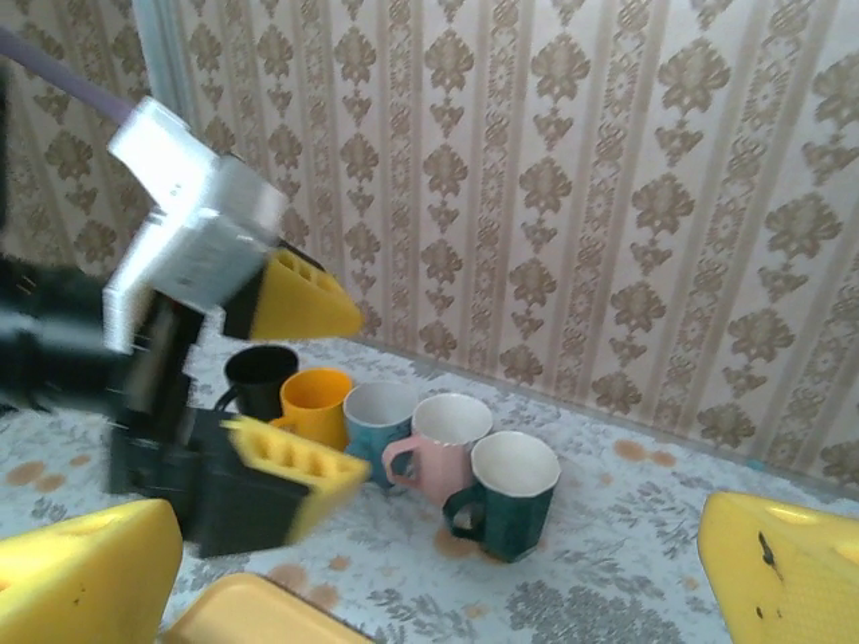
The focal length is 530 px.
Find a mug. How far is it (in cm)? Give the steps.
Pixel: (517, 468)
Endpoints: (480, 544), (535, 439)
Size in pixels = √((535 − 480)² + (544 − 439)²) = 119 px
Real size ≈ 11.4 cm
Distance = focal length × real size / size in pixels = 530 × 11.4 / 119 = 50.8 cm
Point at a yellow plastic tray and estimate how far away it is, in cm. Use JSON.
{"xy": [243, 609], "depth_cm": 46.8}
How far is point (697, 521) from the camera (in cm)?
57.2
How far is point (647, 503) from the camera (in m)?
0.59
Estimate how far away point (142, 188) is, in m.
0.88
